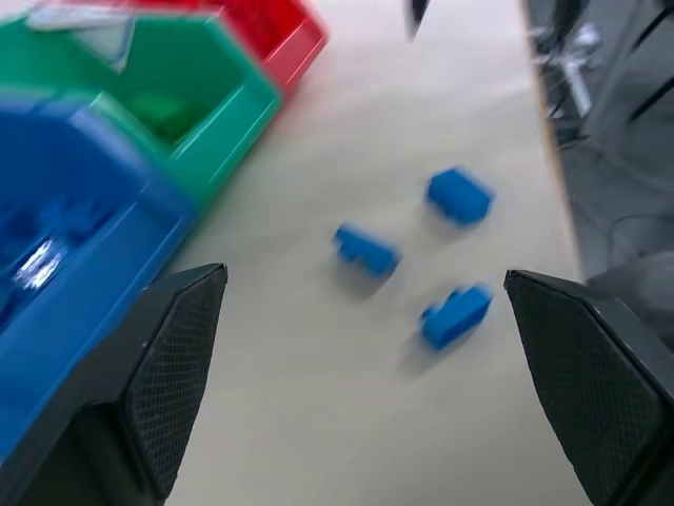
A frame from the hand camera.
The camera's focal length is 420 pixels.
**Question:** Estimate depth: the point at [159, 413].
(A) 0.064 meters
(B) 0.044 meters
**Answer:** (A)

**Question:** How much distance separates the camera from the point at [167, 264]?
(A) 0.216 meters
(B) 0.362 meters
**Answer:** (A)

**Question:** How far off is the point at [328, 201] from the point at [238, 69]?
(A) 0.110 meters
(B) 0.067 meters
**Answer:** (A)

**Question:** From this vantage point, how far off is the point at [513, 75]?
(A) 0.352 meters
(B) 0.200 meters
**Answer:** (A)

